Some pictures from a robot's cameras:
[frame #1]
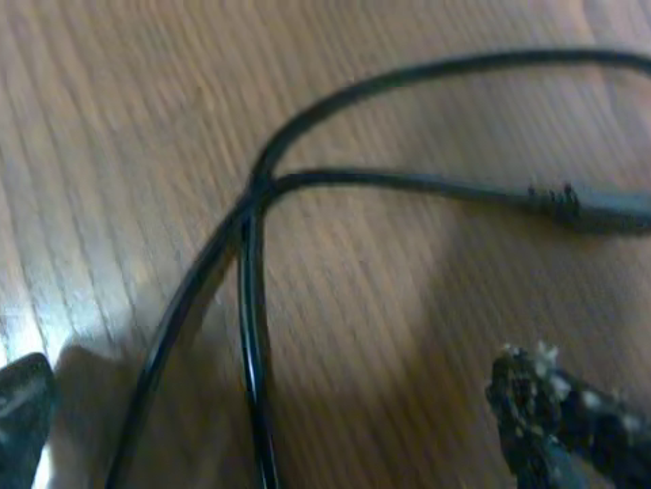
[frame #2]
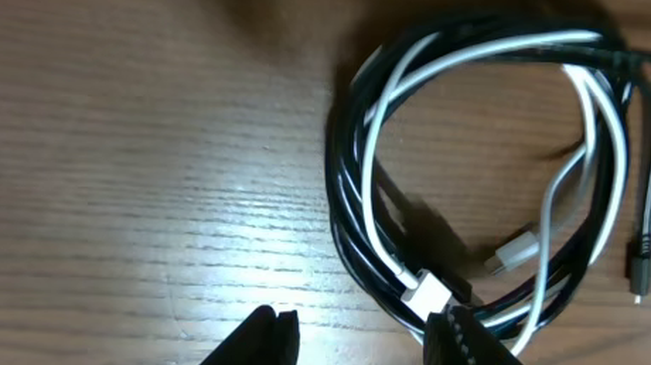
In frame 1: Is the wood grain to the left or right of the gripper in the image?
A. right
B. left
B.
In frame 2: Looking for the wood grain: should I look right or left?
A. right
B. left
B.
